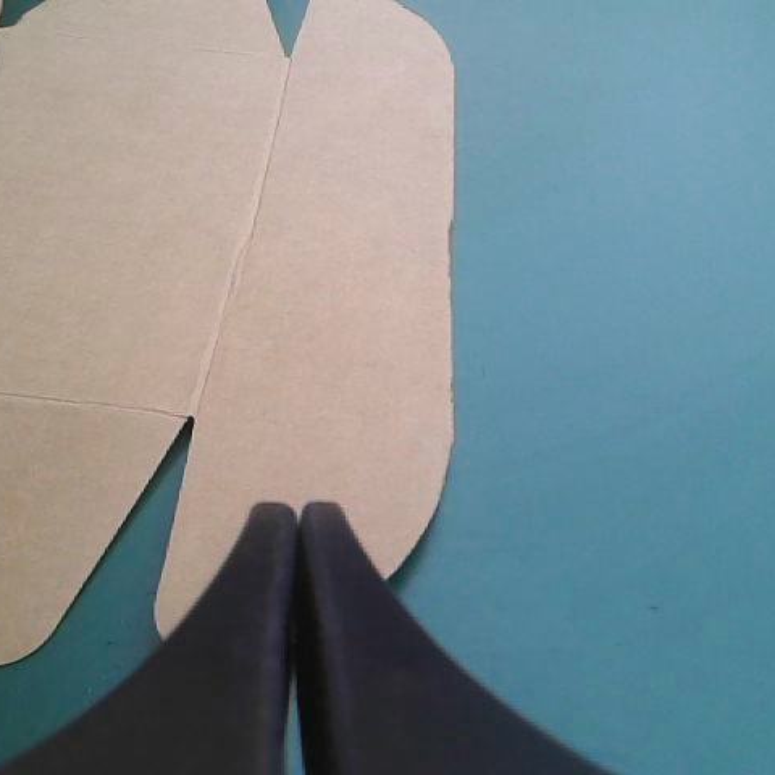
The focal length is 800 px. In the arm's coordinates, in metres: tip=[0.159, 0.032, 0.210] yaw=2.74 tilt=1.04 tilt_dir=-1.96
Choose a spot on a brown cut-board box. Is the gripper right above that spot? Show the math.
Brown cut-board box: at (115, 222)
Where the gripper would land: (295, 765)
Offset right in the picture ≈ -0.087 m
Offset up in the picture ≈ 0.229 m
Picture right, in the arm's axes = (cos(yaw), sin(yaw)) = (cos(2.74), sin(2.74)) = (-0.920, 0.391)
Picture up, in the arm's axes = (-sin(yaw), cos(yaw)) = (-0.391, -0.920)
Move = offset right · picture right + offset up · picture up = -0.087 · (-0.920, 0.391) + 0.229 · (-0.391, -0.920) = (-0.009, -0.245) m
Target = tip + move = (0.159, 0.032) + (-0.009, -0.245) = (0.150, -0.213) m
Distance to move = √((-0.009)² + (-0.245)²) = 0.245 m
Lined up (within 0.02 m)? 0.245 ≥ 0.02, so no
